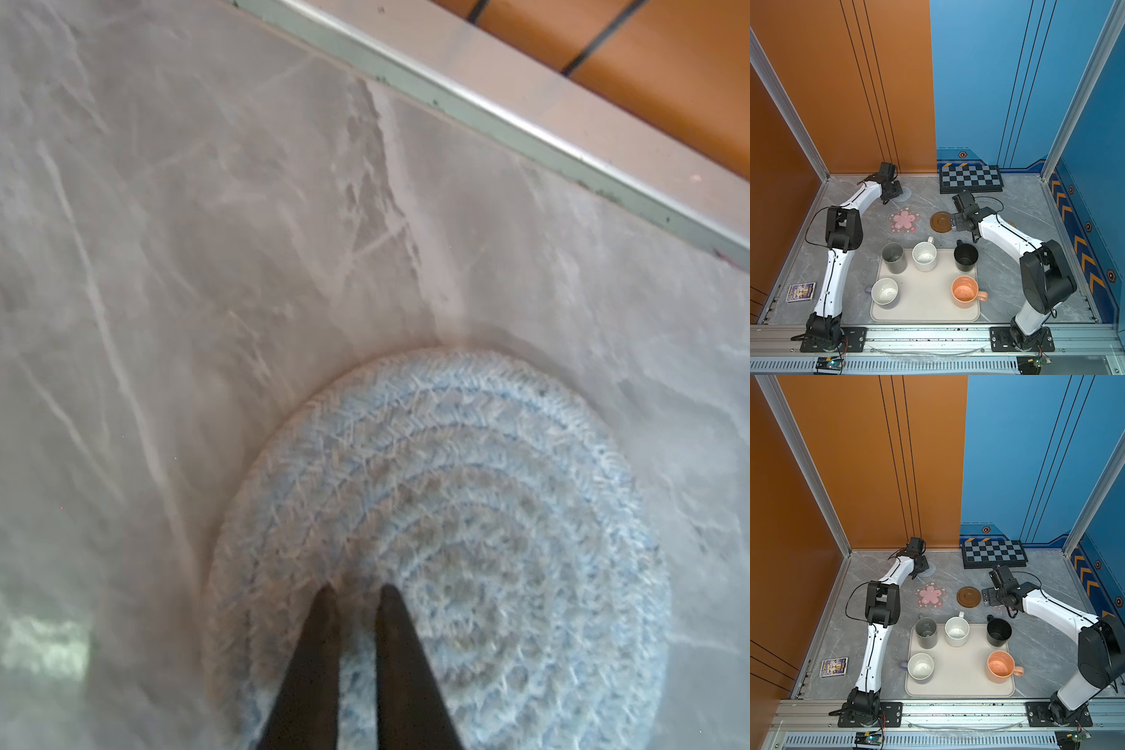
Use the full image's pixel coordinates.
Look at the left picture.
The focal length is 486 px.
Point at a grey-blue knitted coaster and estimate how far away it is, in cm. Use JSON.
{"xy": [495, 513], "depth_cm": 10.7}
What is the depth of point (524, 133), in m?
0.148
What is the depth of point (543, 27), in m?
0.145
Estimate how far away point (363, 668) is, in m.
0.100
